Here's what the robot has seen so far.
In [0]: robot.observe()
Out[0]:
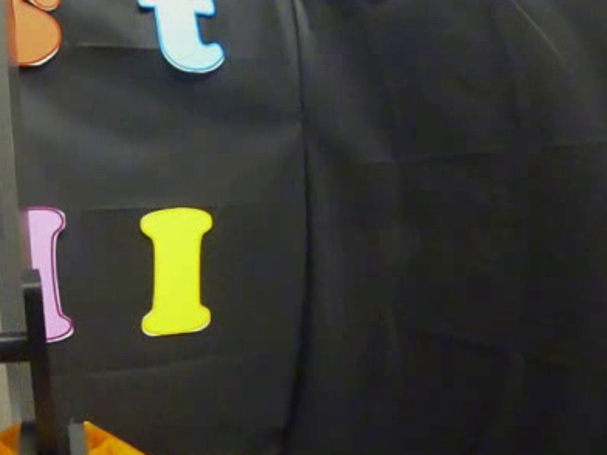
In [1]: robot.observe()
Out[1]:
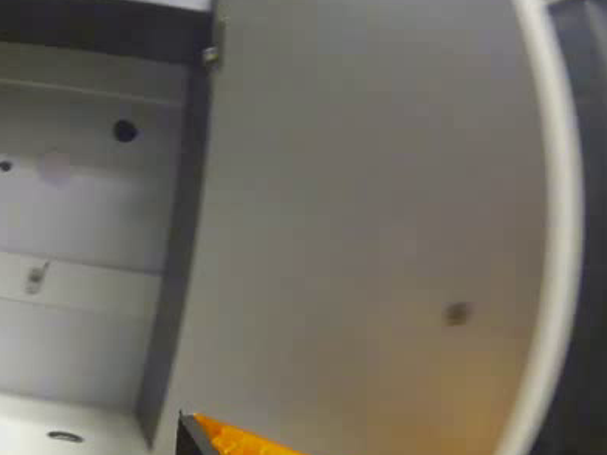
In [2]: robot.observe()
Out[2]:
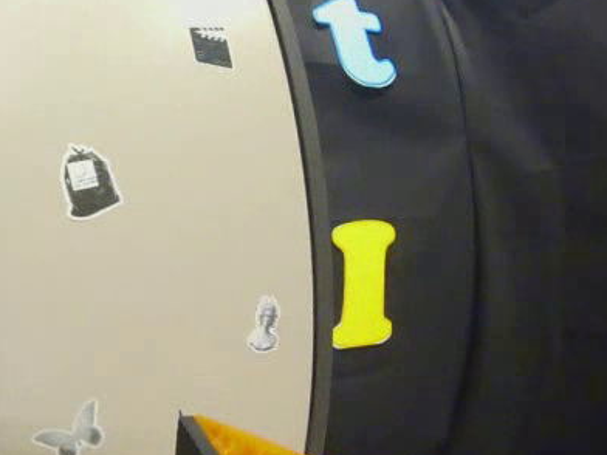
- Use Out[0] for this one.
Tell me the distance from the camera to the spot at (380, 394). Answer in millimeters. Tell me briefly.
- Its depth is about 995 mm.
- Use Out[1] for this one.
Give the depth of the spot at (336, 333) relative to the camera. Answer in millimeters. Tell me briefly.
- Its depth is about 235 mm.
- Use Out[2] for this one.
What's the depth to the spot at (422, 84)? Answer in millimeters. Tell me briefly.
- Approximately 1172 mm.
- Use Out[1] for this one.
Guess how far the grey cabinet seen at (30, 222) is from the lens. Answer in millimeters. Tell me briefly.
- It's about 603 mm away.
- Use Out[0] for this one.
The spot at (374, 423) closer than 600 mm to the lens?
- No.
